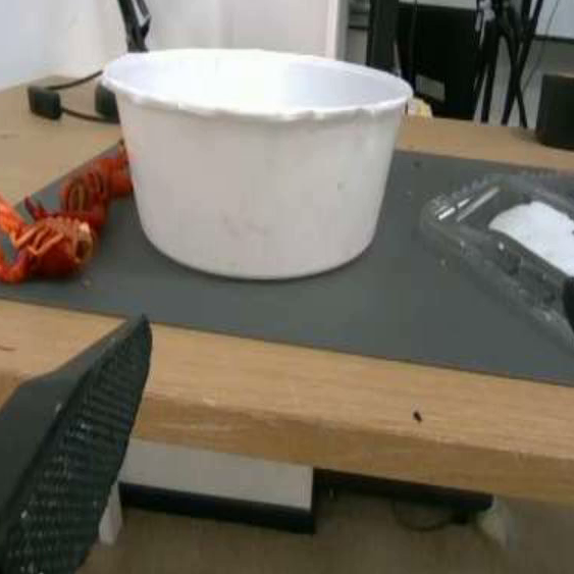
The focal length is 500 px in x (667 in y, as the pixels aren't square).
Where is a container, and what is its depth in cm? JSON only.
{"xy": [260, 149], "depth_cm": 28.6}
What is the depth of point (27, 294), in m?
0.30
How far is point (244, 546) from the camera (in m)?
1.14
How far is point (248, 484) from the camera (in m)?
1.17
